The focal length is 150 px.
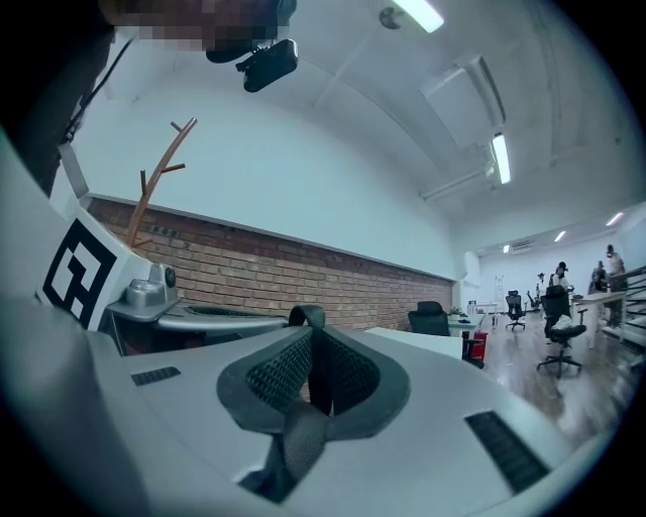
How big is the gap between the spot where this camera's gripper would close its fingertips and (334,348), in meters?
0.027

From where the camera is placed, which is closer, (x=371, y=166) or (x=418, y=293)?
(x=371, y=166)

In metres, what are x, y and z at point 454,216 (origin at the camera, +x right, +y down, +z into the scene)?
(3.338, -0.927, 2.968)

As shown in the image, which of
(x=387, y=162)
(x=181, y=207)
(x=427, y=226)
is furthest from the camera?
(x=427, y=226)

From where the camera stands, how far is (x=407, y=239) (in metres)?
1.744

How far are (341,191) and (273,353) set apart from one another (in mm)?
1398

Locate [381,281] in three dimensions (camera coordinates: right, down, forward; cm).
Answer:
(66.9, 28.8, 155.9)

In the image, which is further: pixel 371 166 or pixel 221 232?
pixel 371 166

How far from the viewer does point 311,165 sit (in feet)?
3.891

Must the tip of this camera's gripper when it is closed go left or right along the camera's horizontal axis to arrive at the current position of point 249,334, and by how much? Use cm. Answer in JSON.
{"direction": "left", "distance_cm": 4.0}

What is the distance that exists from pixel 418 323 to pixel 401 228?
3.731ft

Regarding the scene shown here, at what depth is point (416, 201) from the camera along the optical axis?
2.137 m

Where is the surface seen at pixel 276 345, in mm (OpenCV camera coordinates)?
(-23, 50, 74)

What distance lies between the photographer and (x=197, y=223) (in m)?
0.827

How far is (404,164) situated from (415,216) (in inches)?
35.85

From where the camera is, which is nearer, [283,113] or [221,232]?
[221,232]

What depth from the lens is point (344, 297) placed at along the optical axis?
1291mm

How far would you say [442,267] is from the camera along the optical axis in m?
2.299

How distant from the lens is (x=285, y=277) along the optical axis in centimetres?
106.6

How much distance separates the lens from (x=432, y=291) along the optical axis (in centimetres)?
222.4

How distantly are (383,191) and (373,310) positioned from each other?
1.345 metres

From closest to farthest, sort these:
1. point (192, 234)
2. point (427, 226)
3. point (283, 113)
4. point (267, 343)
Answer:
point (267, 343), point (192, 234), point (283, 113), point (427, 226)

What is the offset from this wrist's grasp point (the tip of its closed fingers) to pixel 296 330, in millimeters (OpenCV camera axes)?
(-8, -1, -9)

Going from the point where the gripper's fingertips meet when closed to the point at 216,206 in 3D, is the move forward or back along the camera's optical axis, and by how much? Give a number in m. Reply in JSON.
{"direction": "forward", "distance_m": 0.680}

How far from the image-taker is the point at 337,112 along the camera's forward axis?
1.462 meters

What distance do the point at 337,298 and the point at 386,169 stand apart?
1.794 m

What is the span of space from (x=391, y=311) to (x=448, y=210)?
3.117m
